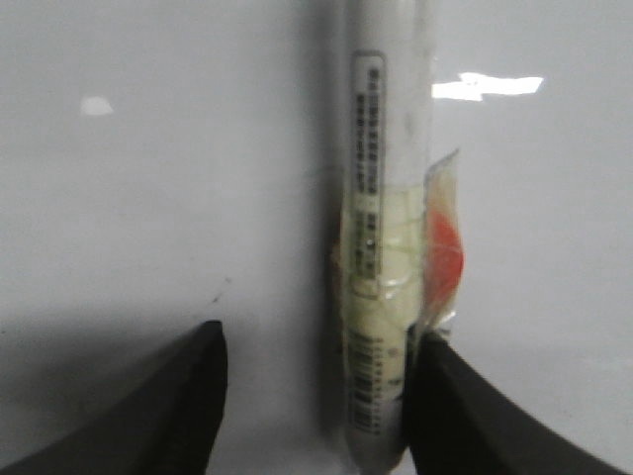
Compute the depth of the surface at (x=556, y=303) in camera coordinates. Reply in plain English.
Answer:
The depth at the surface at (x=556, y=303) is 11.7 cm.
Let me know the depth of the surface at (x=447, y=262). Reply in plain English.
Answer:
The depth of the surface at (x=447, y=262) is 10.6 cm.
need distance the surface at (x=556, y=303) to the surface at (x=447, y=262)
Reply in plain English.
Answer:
The surface at (x=447, y=262) lies at a distance from the surface at (x=556, y=303) of about 3.2 cm.
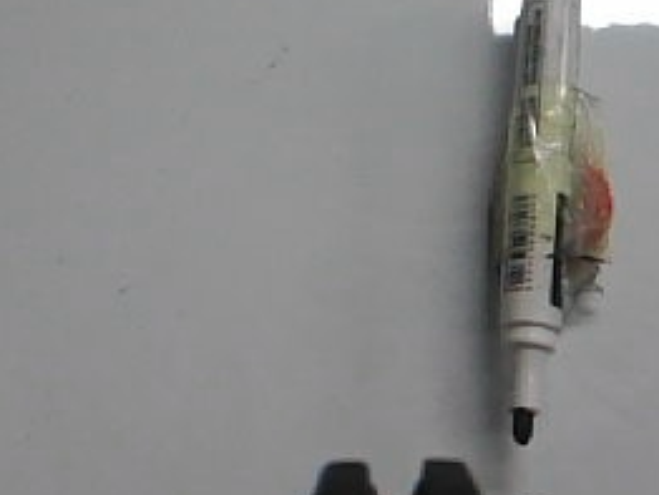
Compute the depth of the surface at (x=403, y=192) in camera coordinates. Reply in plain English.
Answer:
The depth at the surface at (x=403, y=192) is 31.7 cm.
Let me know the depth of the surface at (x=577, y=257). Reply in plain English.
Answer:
The depth of the surface at (x=577, y=257) is 29.4 cm.
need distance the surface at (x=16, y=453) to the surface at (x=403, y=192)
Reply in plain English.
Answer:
The surface at (x=403, y=192) lies at a distance from the surface at (x=16, y=453) of about 11.3 cm.
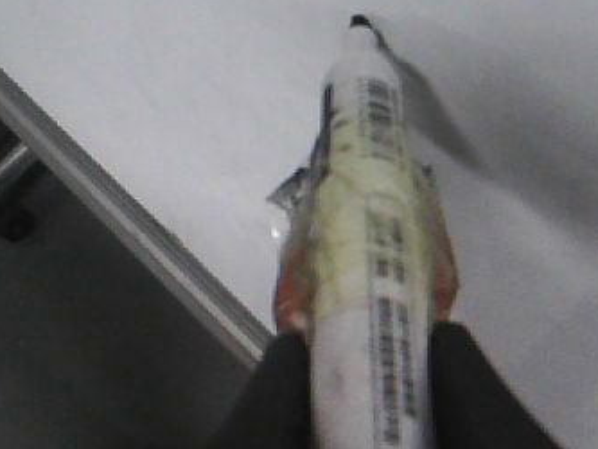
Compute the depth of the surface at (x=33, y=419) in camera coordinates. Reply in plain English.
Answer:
The depth at the surface at (x=33, y=419) is 122.6 cm.
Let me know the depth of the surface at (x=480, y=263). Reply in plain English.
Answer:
The depth of the surface at (x=480, y=263) is 18.3 cm.
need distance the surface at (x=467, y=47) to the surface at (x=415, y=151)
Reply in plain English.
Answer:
The surface at (x=415, y=151) lies at a distance from the surface at (x=467, y=47) of about 3.1 cm.
